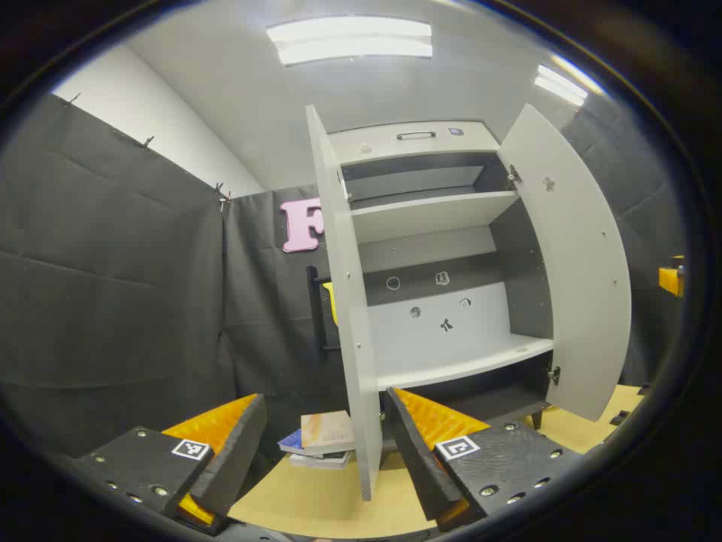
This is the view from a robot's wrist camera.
Measured from the camera, the spot at pixel (381, 363) is seventy-two centimetres away.
Looking through the camera, the white shoe cabinet seen at (438, 218) is about sixty-eight centimetres away.
The white shoe cabinet seen at (438, 218) and the spot at pixel (273, 207) sit about eighty-six centimetres from each other.
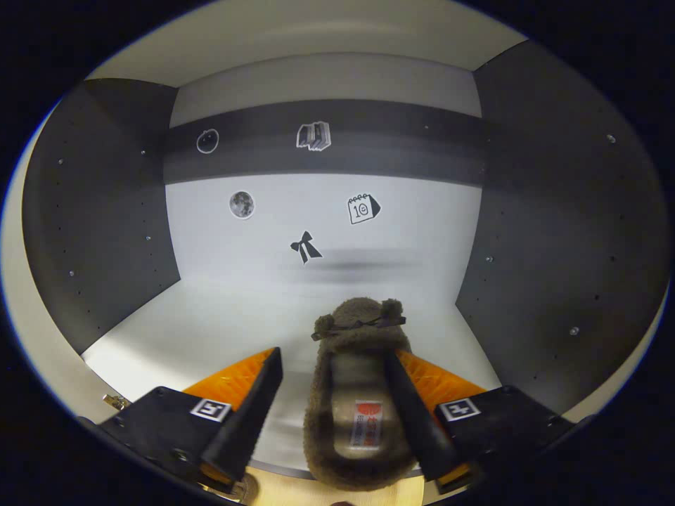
Measured from the camera, the brown fuzzy shoe seen at (357, 393) is ten centimetres away.
Looking through the camera, the spot at pixel (155, 172) is about twenty-six centimetres away.
The spot at pixel (344, 340) and the brown fuzzy shoe seen at (357, 393) sit about four centimetres from each other.
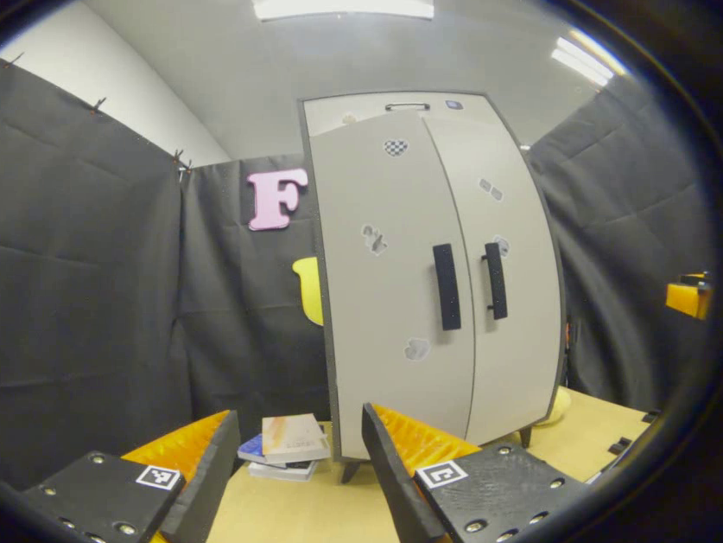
Measured from the camera, the spot at pixel (383, 391) is forty-six centimetres away.
Looking through the camera, the spot at pixel (209, 411) is about ninety-one centimetres away.
The spot at pixel (398, 445) and the dark upright handle seen at (447, 286) sit about thirty-eight centimetres from each other.
